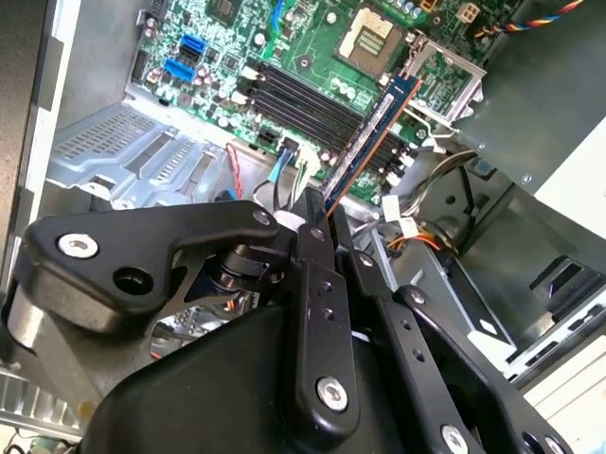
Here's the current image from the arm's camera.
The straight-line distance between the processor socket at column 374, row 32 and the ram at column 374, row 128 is 0.195 m.
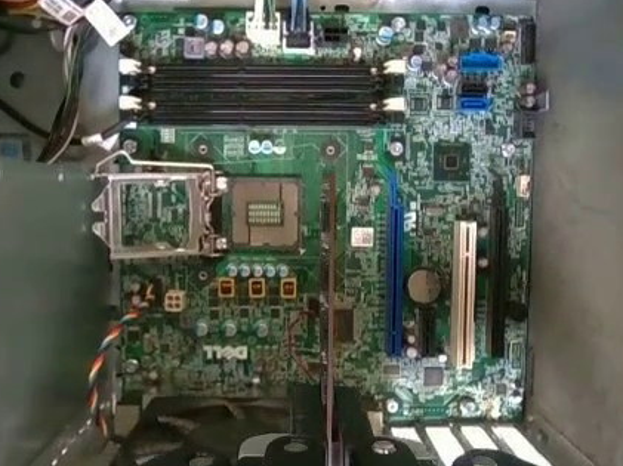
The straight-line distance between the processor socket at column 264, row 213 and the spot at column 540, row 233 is 0.161 m.
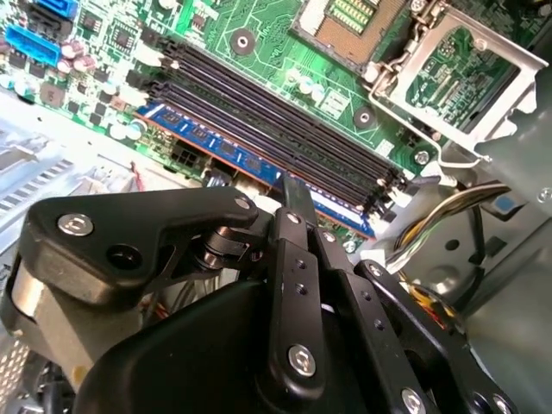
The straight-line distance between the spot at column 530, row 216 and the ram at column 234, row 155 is 0.208 m.
